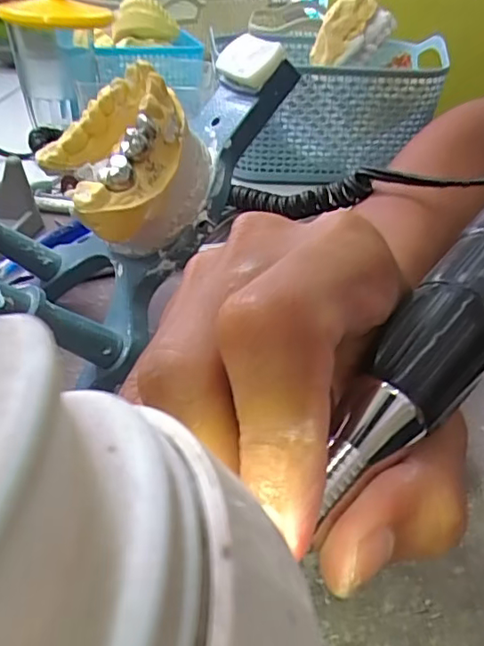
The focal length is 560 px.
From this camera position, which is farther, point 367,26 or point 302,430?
point 367,26

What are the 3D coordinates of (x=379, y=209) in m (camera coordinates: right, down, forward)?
(0.063, -0.052, 0.260)

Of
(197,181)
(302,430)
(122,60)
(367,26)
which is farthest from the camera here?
(122,60)

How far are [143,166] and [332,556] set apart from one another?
135mm

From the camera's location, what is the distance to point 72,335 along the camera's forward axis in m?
0.191

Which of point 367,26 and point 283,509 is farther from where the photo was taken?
point 367,26

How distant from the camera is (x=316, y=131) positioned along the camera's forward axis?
0.388 metres

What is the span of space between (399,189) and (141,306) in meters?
0.135

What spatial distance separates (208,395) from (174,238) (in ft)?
0.370

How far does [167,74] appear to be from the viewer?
50.4 cm

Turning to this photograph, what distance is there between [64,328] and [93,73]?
14.41 inches

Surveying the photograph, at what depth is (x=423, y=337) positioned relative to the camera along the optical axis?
0.421ft

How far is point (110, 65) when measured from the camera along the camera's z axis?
484 millimetres

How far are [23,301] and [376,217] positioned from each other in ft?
0.515

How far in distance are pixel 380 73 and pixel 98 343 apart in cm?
27.6

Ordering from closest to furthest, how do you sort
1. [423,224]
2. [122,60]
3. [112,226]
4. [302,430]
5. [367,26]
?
[302,430] → [112,226] → [423,224] → [367,26] → [122,60]

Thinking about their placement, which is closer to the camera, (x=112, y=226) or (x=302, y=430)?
(x=302, y=430)

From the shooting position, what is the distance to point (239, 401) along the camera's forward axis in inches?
4.00

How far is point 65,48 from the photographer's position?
473 mm

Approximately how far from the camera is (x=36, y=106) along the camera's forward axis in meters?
0.448

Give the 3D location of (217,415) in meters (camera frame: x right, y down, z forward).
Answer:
(-0.005, 0.018, 0.108)

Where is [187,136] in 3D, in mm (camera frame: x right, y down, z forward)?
(-19, -66, 200)

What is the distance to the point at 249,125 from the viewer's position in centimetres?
21.8
